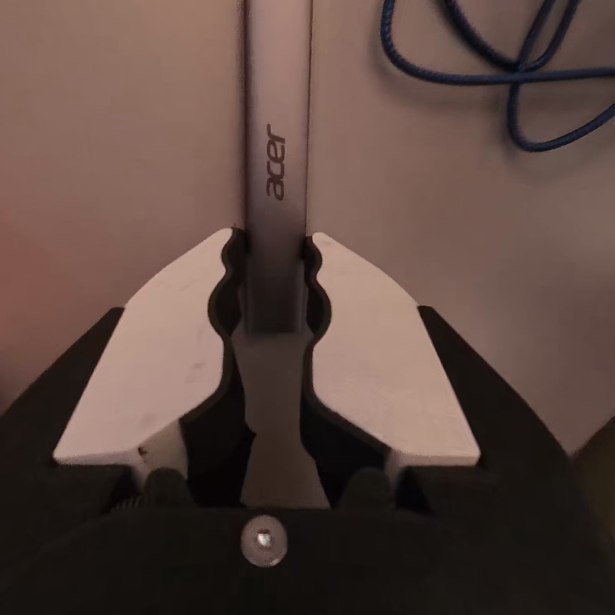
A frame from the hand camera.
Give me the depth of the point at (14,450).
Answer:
64 millimetres
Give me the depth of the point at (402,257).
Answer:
166 millimetres
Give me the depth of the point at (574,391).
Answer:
214 millimetres
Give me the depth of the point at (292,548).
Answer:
53 millimetres
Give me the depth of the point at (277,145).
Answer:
125 millimetres
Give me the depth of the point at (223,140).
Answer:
132 millimetres
